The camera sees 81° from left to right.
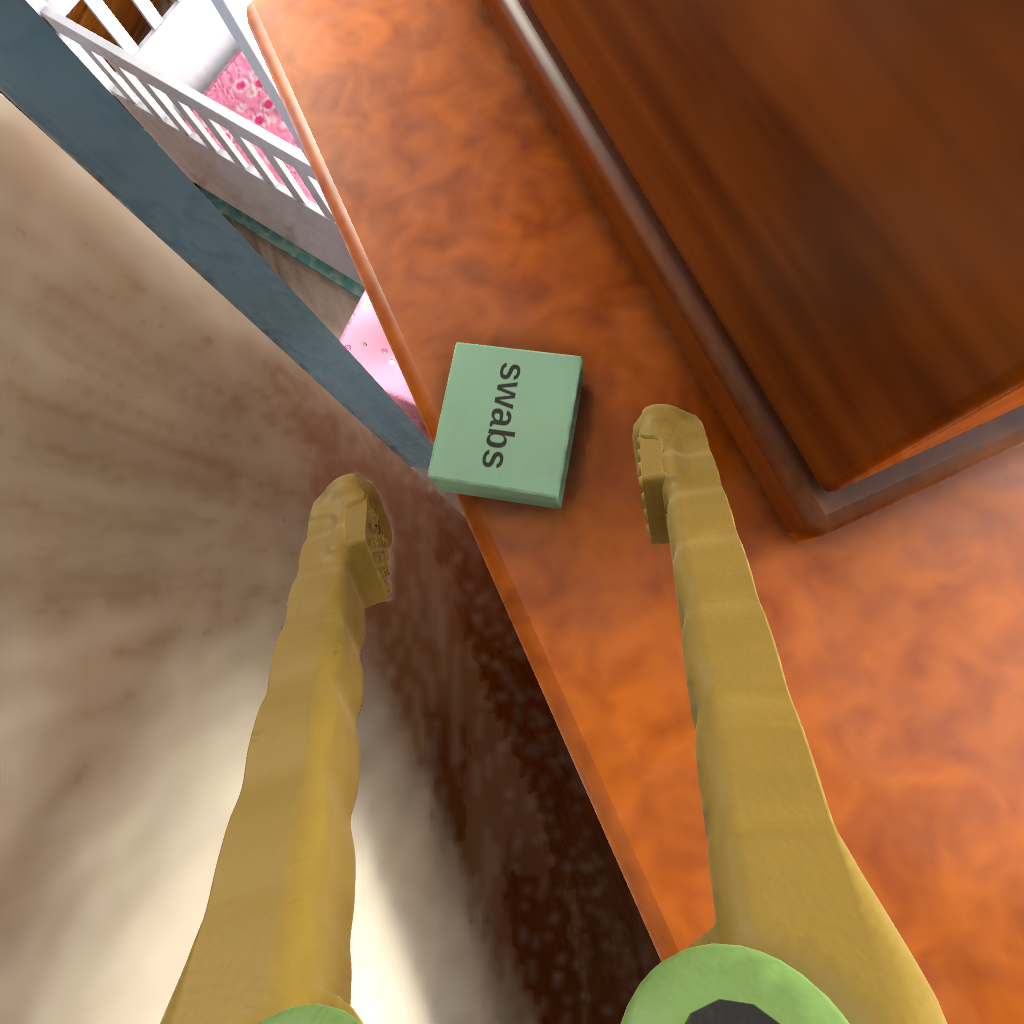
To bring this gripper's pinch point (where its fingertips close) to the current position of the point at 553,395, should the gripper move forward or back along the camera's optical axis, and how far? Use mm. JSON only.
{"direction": "forward", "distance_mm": 28}

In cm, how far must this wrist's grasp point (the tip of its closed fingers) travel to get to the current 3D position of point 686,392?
8.4

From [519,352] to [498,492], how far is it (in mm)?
49

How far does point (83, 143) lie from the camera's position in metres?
0.381

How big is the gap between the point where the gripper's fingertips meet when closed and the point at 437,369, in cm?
7.8

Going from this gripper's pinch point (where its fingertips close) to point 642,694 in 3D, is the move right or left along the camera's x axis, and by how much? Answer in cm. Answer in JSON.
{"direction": "right", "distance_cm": 4.4}

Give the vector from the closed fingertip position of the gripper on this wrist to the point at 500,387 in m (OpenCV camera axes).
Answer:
(-0.003, -0.034, 0.030)

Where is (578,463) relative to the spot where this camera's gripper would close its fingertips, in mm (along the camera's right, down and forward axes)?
(25, -9, 43)

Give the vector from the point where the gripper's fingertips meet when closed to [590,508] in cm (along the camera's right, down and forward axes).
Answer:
(2.9, 0.8, 3.9)

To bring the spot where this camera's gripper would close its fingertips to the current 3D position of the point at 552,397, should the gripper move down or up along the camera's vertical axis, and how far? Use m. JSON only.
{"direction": "up", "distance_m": 0.030}

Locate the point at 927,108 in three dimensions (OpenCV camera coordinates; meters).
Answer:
(0.063, -0.061, 0.090)

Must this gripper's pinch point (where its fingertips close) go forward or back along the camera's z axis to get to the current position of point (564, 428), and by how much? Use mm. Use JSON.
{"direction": "forward", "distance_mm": 25}

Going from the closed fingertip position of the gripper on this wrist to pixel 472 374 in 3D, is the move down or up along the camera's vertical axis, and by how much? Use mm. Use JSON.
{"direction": "up", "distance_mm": 39}

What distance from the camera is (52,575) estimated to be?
0.135m

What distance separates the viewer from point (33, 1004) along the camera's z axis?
9.4 centimetres

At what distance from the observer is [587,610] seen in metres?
0.205

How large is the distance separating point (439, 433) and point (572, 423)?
45 mm

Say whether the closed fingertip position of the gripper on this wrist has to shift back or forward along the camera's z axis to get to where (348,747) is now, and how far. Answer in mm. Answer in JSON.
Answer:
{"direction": "back", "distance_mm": 81}

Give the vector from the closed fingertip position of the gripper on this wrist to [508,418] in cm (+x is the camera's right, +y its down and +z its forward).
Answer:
(0.0, -2.3, 2.8)

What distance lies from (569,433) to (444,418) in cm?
4.3
